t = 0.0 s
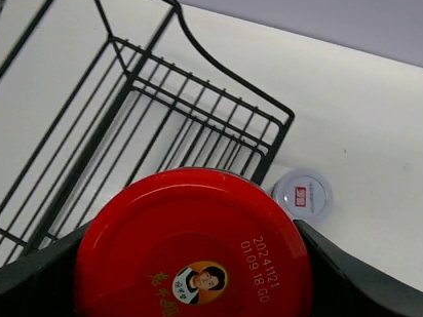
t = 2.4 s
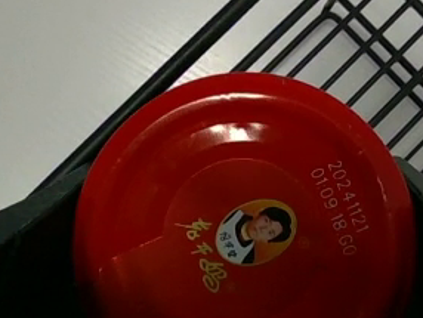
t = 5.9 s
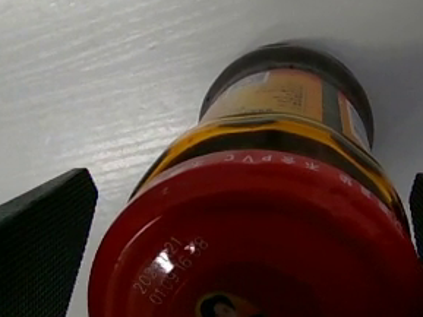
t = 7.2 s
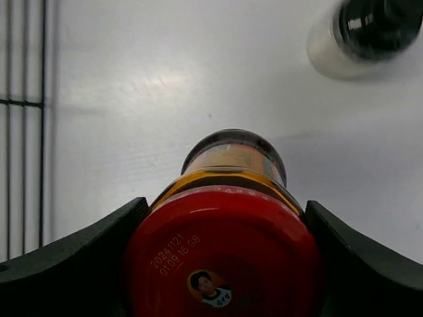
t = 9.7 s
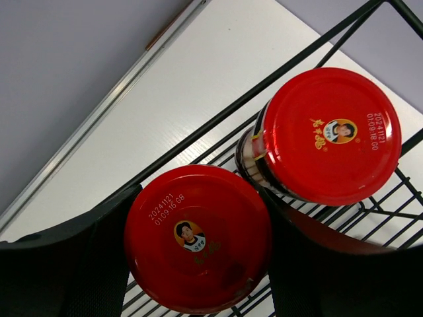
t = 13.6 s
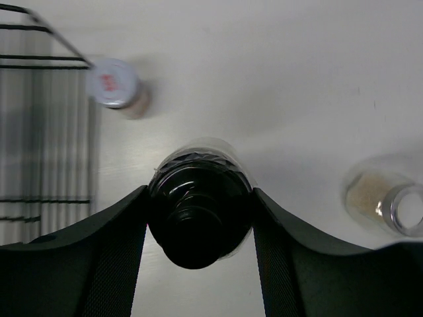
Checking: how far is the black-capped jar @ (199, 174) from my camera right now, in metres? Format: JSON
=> {"result_m": 0.110}
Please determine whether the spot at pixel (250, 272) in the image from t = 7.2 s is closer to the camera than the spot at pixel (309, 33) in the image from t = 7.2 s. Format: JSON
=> {"result": true}
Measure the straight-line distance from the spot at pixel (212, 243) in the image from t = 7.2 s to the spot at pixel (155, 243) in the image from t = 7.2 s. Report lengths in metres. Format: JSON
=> {"result_m": 0.016}
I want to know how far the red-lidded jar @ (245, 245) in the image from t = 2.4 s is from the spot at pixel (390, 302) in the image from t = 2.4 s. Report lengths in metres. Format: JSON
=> {"result_m": 0.029}
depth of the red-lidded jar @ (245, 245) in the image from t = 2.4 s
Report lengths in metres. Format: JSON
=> {"result_m": 0.107}
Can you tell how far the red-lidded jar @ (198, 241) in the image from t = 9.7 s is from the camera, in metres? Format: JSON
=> {"result_m": 0.106}
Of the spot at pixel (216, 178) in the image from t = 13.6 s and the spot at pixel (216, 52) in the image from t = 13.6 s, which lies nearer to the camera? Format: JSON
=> {"result": "spot at pixel (216, 178) in the image from t = 13.6 s"}
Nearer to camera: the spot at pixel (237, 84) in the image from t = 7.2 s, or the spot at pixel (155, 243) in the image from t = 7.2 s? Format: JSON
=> {"result": "spot at pixel (155, 243) in the image from t = 7.2 s"}
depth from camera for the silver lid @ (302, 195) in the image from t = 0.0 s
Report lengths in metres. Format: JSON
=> {"result_m": 0.411}
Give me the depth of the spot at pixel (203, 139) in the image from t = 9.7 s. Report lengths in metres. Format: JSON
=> {"result_m": 0.393}
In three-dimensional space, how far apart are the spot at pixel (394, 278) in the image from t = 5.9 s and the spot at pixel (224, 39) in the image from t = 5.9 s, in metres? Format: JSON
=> {"result_m": 0.145}
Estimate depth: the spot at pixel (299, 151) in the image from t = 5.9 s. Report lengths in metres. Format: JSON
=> {"result_m": 0.107}
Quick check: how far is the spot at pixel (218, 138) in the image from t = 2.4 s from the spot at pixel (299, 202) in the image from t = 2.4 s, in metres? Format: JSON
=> {"result_m": 0.019}
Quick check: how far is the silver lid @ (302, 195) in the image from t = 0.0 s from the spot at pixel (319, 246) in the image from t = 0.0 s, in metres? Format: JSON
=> {"result_m": 0.306}
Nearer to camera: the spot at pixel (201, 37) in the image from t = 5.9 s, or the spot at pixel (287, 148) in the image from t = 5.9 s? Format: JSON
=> {"result": "spot at pixel (287, 148) in the image from t = 5.9 s"}
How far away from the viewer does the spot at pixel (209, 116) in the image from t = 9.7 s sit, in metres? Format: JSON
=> {"result_m": 0.397}
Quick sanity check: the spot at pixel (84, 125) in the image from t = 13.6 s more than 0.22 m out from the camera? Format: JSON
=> {"result": true}
